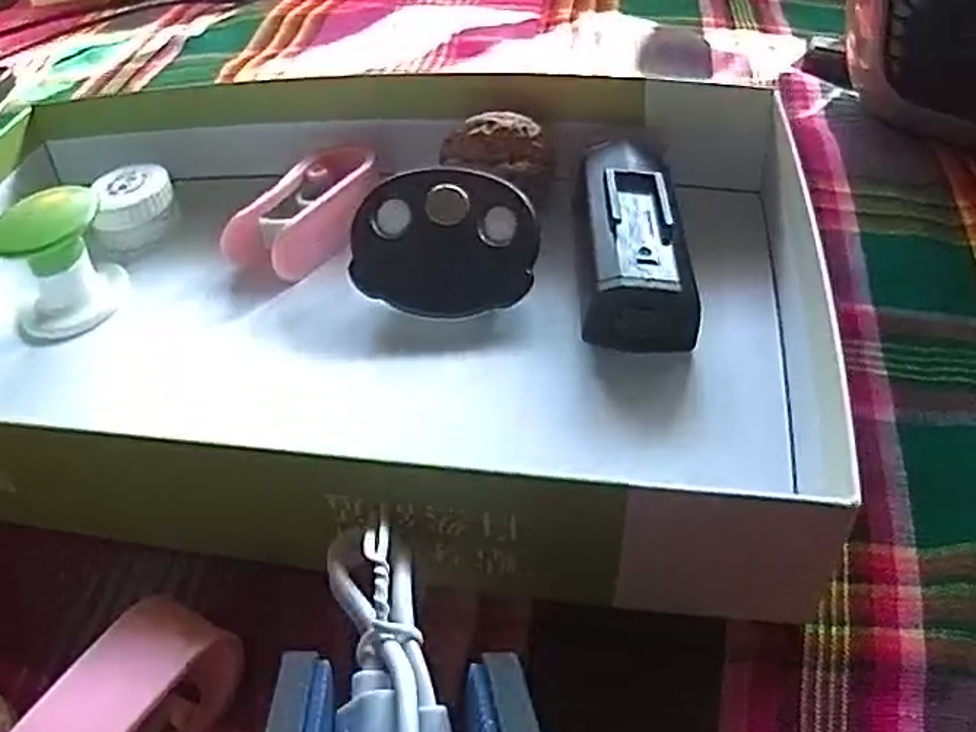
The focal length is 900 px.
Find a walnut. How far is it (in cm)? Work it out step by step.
Location: (502, 142)
Edges: (457, 128), (555, 164)
Size in pixels = √((555 − 457)² + (164 − 128)²) = 104 px
Physical size ≈ 2.8 cm
Distance = focal length × physical size ÷ size in pixels = 900 × 2.8 ÷ 104 = 24.2 cm
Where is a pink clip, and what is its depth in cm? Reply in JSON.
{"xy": [298, 210], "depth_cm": 24.1}
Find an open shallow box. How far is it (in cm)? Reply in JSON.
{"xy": [703, 565], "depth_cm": 14.4}
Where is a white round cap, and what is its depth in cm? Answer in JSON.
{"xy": [134, 203], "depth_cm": 24.8}
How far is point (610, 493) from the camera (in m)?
0.136
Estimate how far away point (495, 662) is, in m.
0.111
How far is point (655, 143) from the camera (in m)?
0.237
